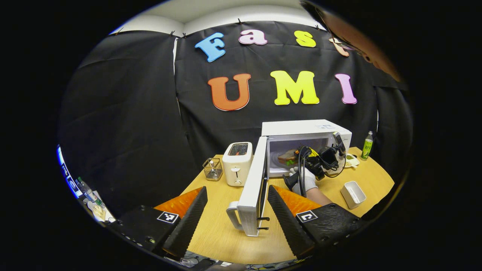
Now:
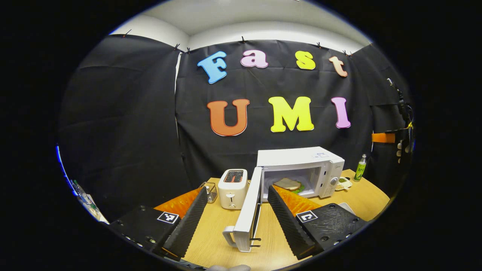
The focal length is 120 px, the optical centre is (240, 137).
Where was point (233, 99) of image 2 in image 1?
[233, 75]
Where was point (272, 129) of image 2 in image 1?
[276, 102]
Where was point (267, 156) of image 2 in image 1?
[272, 127]
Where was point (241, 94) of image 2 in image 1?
[241, 69]
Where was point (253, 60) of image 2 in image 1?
[251, 38]
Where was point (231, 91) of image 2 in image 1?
[231, 67]
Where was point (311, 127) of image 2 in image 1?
[317, 101]
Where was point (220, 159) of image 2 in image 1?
[224, 134]
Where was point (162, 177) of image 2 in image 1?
[167, 158]
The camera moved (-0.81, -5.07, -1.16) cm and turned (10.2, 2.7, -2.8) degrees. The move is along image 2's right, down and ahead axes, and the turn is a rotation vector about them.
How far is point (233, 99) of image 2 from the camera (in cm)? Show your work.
Match in image 1: (233, 75)
Lens distortion: too large to triangulate
Estimated depth ≈ 80.6 cm
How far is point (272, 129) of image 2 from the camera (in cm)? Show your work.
Match in image 1: (276, 102)
Lens distortion: too large to triangulate
Estimated depth ≈ 80.4 cm
